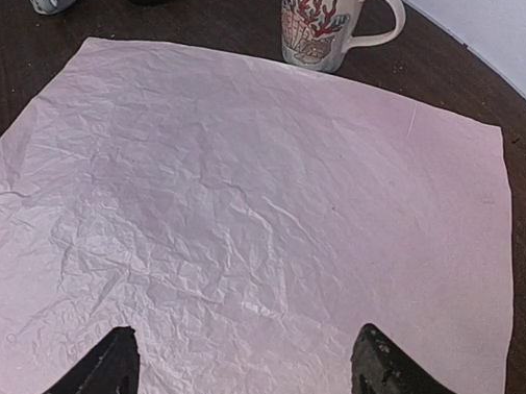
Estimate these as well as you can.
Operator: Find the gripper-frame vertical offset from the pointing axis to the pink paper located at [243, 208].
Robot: 77 mm down
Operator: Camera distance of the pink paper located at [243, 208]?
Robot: About 306 mm
